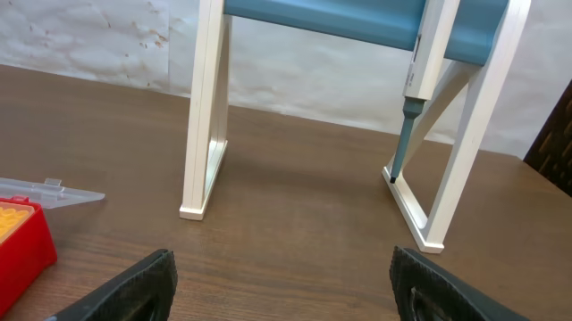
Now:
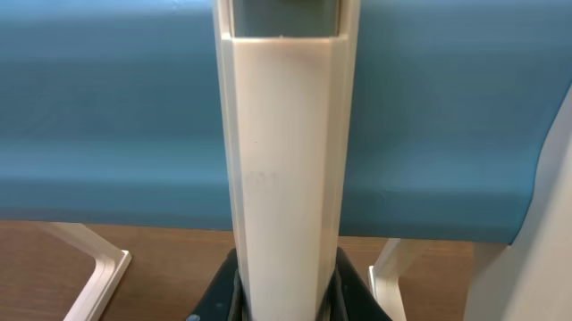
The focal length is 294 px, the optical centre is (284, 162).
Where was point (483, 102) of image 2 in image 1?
[495, 12]
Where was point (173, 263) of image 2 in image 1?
[257, 152]
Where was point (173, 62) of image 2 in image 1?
out of view
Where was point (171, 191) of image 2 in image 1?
[395, 27]
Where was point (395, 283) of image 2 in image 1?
[401, 175]
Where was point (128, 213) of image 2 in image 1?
[374, 34]
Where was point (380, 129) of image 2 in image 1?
[467, 17]
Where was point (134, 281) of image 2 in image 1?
[233, 157]
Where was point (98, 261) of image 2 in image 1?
[213, 137]
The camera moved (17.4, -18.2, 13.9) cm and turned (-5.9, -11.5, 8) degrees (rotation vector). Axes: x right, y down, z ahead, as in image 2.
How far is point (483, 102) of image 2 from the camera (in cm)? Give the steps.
Match in image 1: (495, 12)
Lens distortion: small
With the camera's turn undone = (495, 12) rotated by (5.9, 11.5, -8) degrees = (589, -105)
Parallax in y = -105 - 102 = -207 px
Pixels from centre = -105 - 162 = -267 px
Depth = (focal length · move down - pixels from centre · move ahead) / parallax = (294 · (-18.2) - (-267) · 13.9) / (-207) = (-5350.8 - (-3711.3)) / (-207) = -1639.5 / (-207) = 7.9 cm
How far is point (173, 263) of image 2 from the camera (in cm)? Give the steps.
Match in image 1: (257, 152)
Lens distortion: small
With the camera's turn undone = (257, 152) rotated by (5.9, 11.5, -8) degrees = (313, 121)
Parallax in y = 121 - 263 = -142 px
Pixels from centre = 121 - 162 = -41 px
Depth = (focal length · move down - pixels from centre · move ahead) / parallax = (294 · (-18.2) - (-41) · 13.9) / (-142) = (-5350.8 - (-569.9)) / (-142) = -4780.9 / (-142) = 33.7 cm
